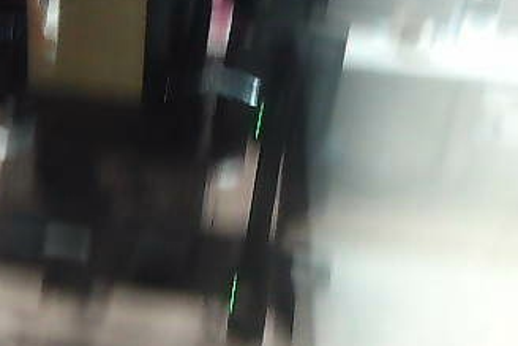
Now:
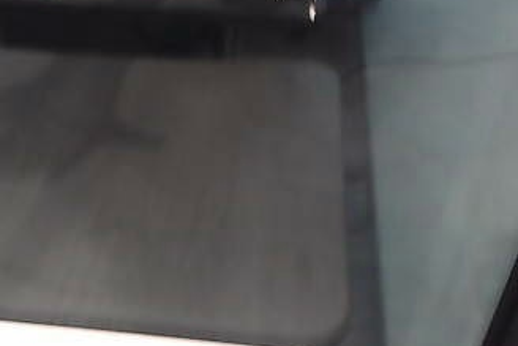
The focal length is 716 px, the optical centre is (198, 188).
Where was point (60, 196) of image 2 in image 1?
out of view
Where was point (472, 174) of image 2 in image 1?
out of view
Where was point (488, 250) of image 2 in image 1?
out of view
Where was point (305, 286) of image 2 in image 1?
out of view
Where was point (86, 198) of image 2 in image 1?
out of view
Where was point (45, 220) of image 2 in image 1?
out of view
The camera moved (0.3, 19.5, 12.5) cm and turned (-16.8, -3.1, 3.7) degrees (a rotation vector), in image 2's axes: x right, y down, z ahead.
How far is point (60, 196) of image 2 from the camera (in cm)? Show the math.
In image 1: out of view, so can't triangulate
Depth by eye ≈ 51.0 cm
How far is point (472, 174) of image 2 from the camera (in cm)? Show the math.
In image 1: out of view, so can't triangulate
Depth by eye ≈ 46.7 cm
